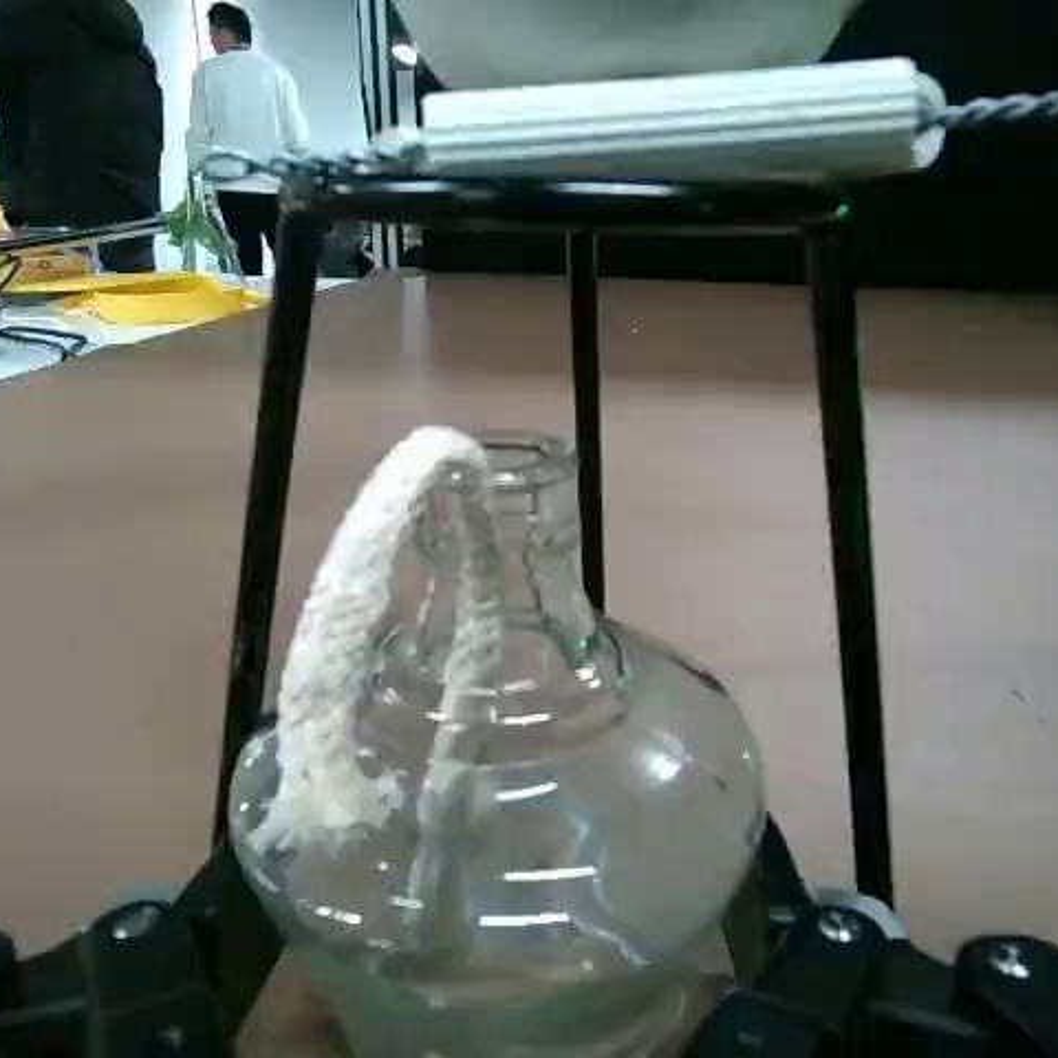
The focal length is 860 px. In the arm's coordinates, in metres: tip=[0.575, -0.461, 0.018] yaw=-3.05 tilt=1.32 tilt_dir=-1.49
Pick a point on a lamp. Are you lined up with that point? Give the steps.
Lamp: pixel (512, 816)
Spot straight below the gripper: (516, 818)
Error right in the image ~ 0.002 m
Error up in the image ~ -0.032 m
Image right, in the arm's axes = (cos(yaw), sin(yaw)) = (cos(-3.05), sin(-3.05)) = (-0.996, -0.091)
Image up, in the arm's axes = (-sin(yaw), cos(yaw)) = (0.091, -0.996)
Move = error right * image right + error up * image up = 0.002 * (-0.996, -0.091) + (-0.032) * (0.091, -0.996) = (-0.005, 0.032) m
Goal = tip + move = (0.575, -0.461) + (-0.005, 0.032) = (0.570, -0.429) m
Distance to move = sqrt((-0.005)**2 + 0.032**2) = 0.032 m
Lined up (within 0.02 m)? 0.032 >= 0.02, so no
